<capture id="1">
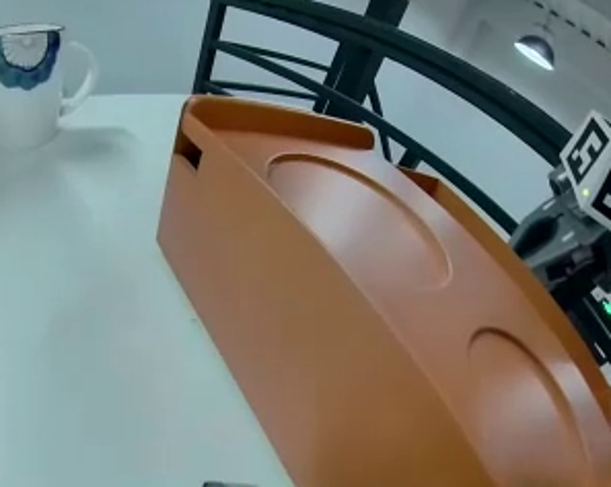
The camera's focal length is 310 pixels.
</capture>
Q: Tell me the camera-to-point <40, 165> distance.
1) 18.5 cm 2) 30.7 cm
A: 1) 18.5 cm
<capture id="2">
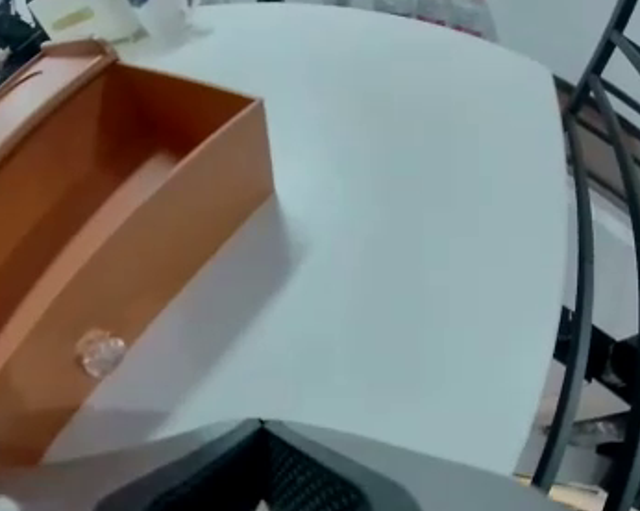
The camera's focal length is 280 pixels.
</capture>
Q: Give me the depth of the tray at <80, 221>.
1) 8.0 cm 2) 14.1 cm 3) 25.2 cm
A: 2) 14.1 cm
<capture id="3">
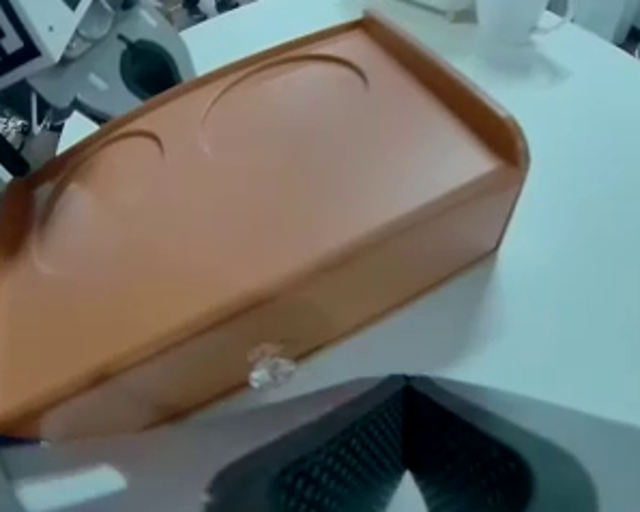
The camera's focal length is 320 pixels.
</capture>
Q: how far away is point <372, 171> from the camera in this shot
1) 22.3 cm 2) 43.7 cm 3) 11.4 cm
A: 3) 11.4 cm
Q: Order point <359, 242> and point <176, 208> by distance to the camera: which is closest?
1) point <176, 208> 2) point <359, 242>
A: 2) point <359, 242>
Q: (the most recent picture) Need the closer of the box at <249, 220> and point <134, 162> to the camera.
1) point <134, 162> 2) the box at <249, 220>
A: 2) the box at <249, 220>
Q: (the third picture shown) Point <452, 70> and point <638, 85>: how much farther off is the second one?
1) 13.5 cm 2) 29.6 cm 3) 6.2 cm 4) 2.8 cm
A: 3) 6.2 cm
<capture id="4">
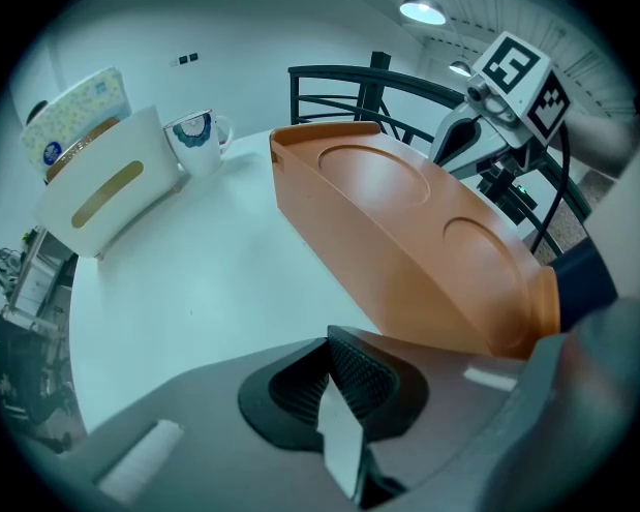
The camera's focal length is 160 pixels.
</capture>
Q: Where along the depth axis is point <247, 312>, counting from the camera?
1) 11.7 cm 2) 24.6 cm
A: 1) 11.7 cm
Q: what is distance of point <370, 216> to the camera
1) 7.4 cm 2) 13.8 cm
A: 1) 7.4 cm
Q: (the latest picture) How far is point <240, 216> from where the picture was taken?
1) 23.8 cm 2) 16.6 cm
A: 2) 16.6 cm
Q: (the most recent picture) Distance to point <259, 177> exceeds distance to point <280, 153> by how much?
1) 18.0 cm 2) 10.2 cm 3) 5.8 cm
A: 2) 10.2 cm
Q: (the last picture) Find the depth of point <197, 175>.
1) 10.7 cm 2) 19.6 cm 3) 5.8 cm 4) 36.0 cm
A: 2) 19.6 cm
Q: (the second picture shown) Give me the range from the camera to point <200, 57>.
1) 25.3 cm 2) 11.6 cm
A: 1) 25.3 cm
